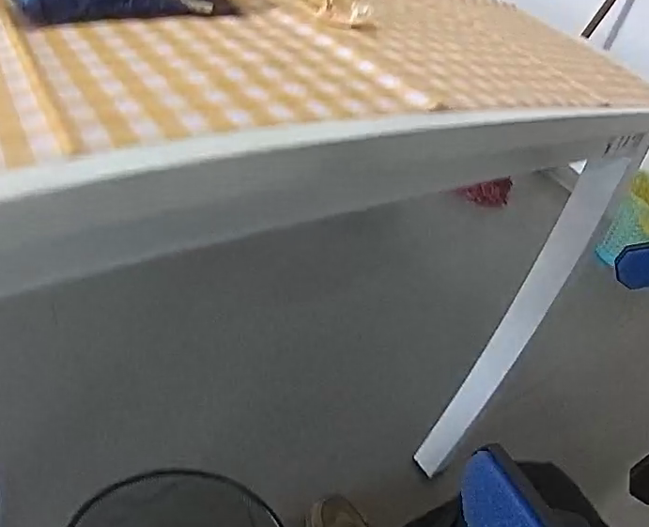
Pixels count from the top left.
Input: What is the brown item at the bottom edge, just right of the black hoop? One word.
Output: Shoe
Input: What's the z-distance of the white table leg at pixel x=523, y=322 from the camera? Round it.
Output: 75 cm
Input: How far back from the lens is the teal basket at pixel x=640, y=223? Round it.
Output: 150 cm
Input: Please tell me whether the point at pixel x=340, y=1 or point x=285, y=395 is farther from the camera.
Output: point x=285, y=395
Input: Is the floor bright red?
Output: No, the floor is grey.
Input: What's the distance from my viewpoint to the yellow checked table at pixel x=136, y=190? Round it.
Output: 20 cm
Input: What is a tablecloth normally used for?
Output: It is used to cover and protect a table.
